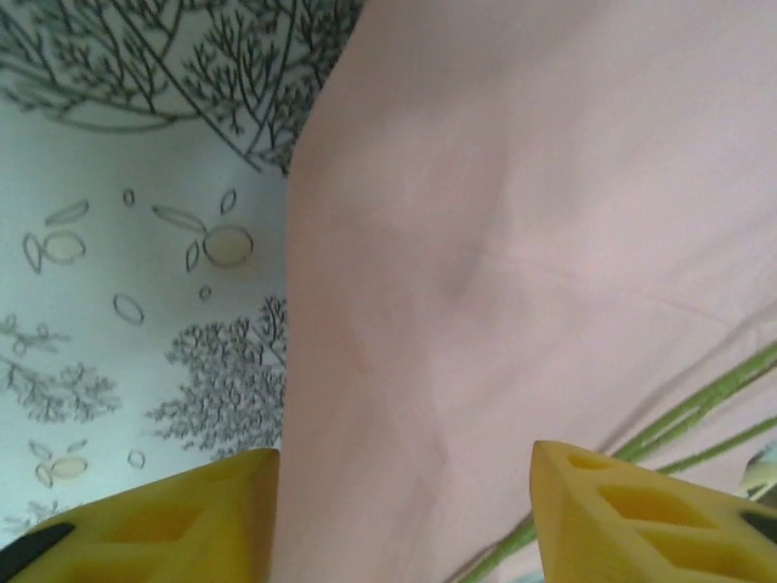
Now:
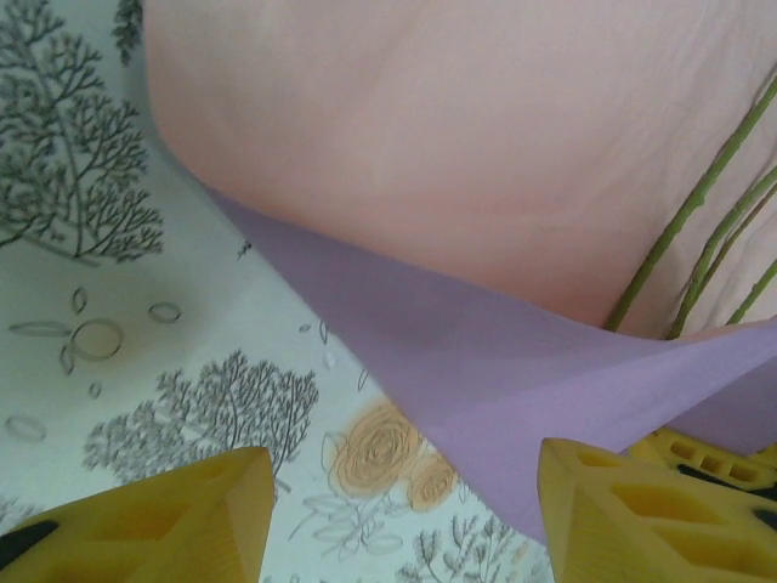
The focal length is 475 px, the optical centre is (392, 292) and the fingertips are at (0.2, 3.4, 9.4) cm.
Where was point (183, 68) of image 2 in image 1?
out of view
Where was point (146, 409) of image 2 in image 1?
[241, 325]
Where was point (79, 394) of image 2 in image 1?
[189, 292]
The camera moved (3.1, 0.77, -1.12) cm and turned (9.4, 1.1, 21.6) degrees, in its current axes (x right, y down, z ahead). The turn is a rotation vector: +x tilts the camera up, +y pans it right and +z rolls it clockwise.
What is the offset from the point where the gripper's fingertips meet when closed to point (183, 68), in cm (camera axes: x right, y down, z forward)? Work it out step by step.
Same point in image 1: out of view, so can't triangulate
Depth by eye ≈ 9.0 cm
Right of the camera = (x − centre x) × depth / focal length = (183 − 392) × 9.0 / 475 = -4.0 cm
Down from the camera = (y − centre y) × depth / focal length = (68 − 292) × 9.0 / 475 = -4.2 cm
From the fingertips = (right, down, depth) − fingertips = (-4.0, -4.2, 9.0) − (0.2, 3.4, 9.4) = (-4.2, -7.6, -0.4) cm
Between the fingers? no
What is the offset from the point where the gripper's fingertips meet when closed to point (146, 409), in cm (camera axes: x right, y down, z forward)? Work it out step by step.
Same point in image 1: (241, 325)
Lens distortion: small
Without the rotation = (241, 325) rotated by (-9.4, -1.1, -21.6) degrees = (264, 462)
Shift in x = 264 − 146 = 118 px
Pixels from centre = 264 − 392 = -128 px
Depth = (focal length × move right − pixels from centre × move ahead) / shift = (475 × 3.1 − (-128) × (-1.12)) / 118 = (1472.5 − 143.36) / 118 = 1329.14 / 118 = 11.3 cm
Right of the camera = (x − centre x) × depth / focal length = (146 − 392) × 11.3 / 475 = -5.9 cm
Down from the camera = (y − centre y) × depth / focal length = (409 − 292) × 11.3 / 475 = 2.8 cm
From the fingertips = (right, down, depth) − fingertips = (-5.9, 2.8, 11.3) − (0.2, 3.4, 9.4) = (-6.1, -0.6, 1.9) cm
Between the fingers? no
